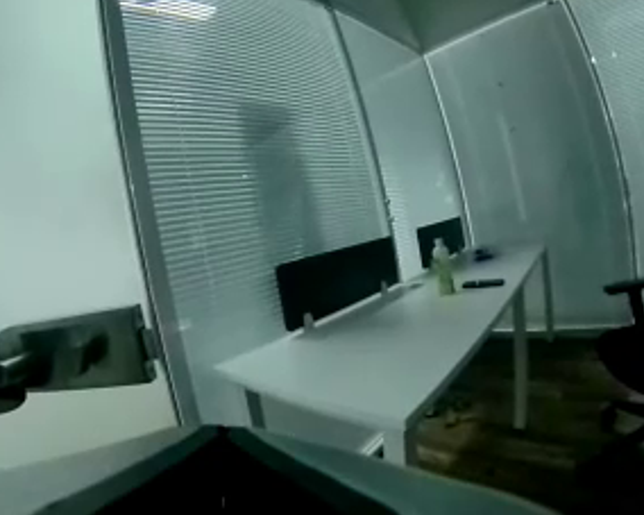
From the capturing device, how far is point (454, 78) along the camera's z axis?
2.455 m

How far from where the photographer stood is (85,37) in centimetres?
68.5

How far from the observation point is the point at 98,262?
0.703 metres

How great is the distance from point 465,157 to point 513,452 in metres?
1.978

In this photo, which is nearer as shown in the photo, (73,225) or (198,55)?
(73,225)

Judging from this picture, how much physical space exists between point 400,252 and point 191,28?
1377 mm

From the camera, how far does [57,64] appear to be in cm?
62.9

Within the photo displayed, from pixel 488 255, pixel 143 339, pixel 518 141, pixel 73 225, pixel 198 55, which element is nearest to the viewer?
pixel 143 339

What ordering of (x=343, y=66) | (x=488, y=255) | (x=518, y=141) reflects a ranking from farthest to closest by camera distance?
(x=518, y=141) → (x=488, y=255) → (x=343, y=66)

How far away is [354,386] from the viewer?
70.5 centimetres

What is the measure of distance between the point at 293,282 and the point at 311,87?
0.875 meters

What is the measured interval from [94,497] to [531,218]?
2.801 metres

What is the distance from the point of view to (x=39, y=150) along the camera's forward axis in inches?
23.59

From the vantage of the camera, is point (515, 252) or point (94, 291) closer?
point (94, 291)

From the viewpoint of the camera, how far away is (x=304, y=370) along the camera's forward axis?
32.72 inches

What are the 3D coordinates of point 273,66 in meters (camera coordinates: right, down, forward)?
(-0.165, -0.764, 1.256)

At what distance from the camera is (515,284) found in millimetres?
1271

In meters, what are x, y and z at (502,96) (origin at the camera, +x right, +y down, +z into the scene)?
(1.324, -1.109, 2.296)

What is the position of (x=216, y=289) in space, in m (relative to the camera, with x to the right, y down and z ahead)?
(-0.307, 0.096, 0.967)

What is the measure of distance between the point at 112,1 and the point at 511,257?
209.1cm

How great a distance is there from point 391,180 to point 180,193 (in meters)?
1.209

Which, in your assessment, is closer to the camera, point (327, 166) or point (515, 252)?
point (327, 166)

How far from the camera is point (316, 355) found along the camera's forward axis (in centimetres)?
92.5
